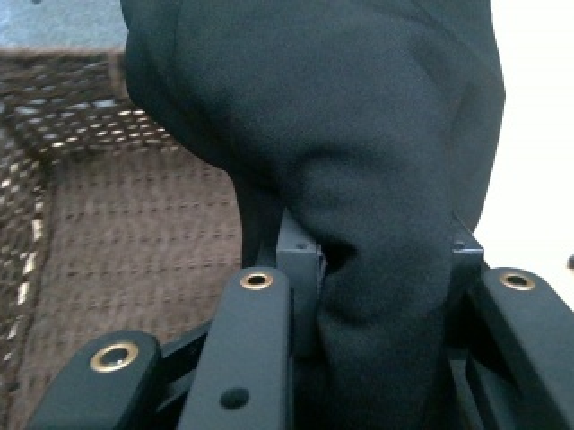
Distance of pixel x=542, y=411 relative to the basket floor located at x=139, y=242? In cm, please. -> Somewhere around 33.2 centimetres.
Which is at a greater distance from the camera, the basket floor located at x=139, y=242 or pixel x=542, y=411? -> Looks like the basket floor located at x=139, y=242.
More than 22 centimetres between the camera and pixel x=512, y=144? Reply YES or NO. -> YES.
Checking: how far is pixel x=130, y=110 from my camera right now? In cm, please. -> About 32.9 centimetres from the camera.
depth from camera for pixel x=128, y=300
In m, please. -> 0.323 metres or so.
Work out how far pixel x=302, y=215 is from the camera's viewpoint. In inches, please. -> Depth: 3.3 inches.
